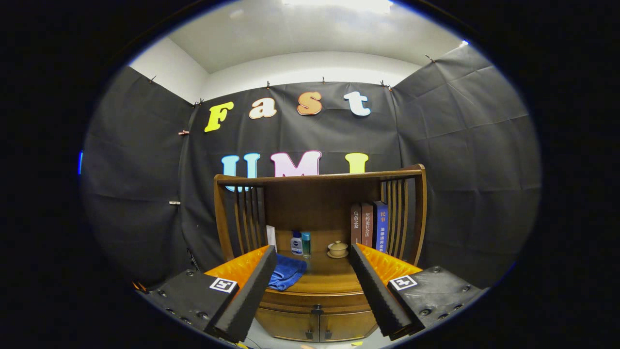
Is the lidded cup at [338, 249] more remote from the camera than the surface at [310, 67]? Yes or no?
No.
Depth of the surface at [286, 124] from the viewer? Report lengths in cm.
110.1 centimetres.
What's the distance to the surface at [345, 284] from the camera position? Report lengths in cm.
35.6 centimetres.
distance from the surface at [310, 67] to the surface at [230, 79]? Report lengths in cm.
89.8 centimetres.
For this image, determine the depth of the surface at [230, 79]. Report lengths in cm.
131.7 centimetres.
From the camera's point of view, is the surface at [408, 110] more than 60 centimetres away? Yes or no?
Yes.
